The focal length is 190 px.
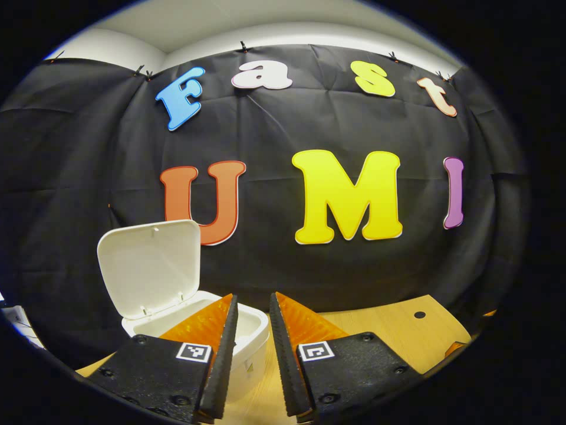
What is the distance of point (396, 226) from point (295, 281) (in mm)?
363

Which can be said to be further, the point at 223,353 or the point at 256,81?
the point at 256,81

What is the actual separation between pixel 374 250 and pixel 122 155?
100.0 centimetres

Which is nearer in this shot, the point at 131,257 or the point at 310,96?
the point at 131,257

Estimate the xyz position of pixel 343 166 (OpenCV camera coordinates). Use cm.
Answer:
(17.7, -14.8, 51.2)

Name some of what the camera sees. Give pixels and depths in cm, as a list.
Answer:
- wooden table (388, 327): 43.4 cm

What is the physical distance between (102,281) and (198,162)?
68.0 cm

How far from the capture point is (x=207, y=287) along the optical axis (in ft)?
1.755

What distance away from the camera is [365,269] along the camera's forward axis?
519 mm

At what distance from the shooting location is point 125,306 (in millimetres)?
171

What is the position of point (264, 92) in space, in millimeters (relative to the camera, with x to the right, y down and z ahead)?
(-47, -476, 532)

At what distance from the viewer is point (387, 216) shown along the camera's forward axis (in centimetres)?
50.4

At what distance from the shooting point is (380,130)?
0.520 m

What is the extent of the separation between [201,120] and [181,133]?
0.288ft

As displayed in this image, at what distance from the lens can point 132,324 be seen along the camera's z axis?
0.165 meters

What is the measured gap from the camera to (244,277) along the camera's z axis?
20.77 inches

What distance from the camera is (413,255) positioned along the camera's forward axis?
0.521 meters
